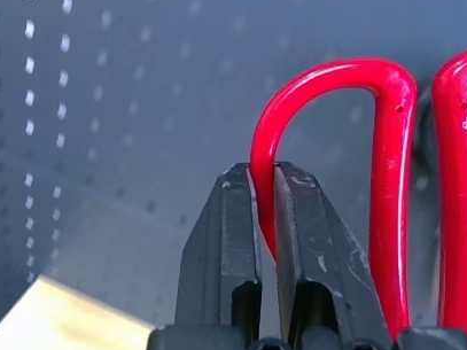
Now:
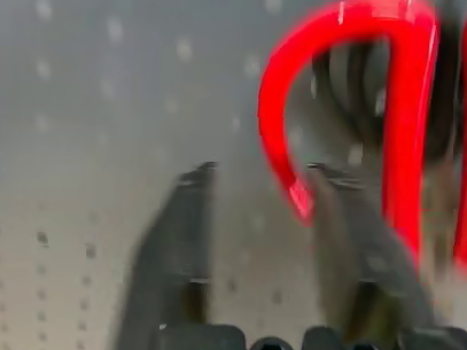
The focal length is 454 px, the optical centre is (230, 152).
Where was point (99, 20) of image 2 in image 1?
[257, 73]
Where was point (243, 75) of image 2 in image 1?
[347, 117]
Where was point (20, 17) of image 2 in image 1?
[207, 67]
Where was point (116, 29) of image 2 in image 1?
[267, 80]
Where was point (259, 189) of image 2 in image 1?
[347, 199]
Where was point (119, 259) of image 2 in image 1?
hidden
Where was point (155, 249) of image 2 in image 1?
on the gripper
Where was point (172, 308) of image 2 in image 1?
on the gripper
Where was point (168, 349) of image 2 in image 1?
on the gripper
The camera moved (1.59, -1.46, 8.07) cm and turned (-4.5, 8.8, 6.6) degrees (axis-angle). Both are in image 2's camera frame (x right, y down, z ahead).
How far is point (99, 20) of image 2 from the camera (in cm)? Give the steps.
In image 1: (257, 73)
Lens distortion: small
With the camera's turn undone = (257, 73) rotated by (4.5, -8.8, -6.6) degrees = (176, 37)
Parallax in x = 176 - 99 = 77 px
Pixels from centre = 176 - 230 = -54 px
Depth = (focal length * move right - pixels from centre * move ahead) / parallax = (454 * 1.59 - (-54) * 8.07) / 77 = (721.86 - (-435.78)) / 77 = 1157.64 / 77 = 15.0 cm
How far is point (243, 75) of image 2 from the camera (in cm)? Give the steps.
In image 1: (347, 117)
Lens distortion: small
With the camera's turn undone = (347, 117) rotated by (4.5, -8.8, -6.6) degrees = (269, 73)
Parallax in x = 269 - 243 = 26 px
Pixels from centre = 269 - 230 = 39 px
Depth = (focal length * move right - pixels from centre * move ahead) / parallax = (454 * 1.59 - 39 * 8.07) / 26 = (721.86 - 314.73) / 26 = 407.13 / 26 = 15.7 cm
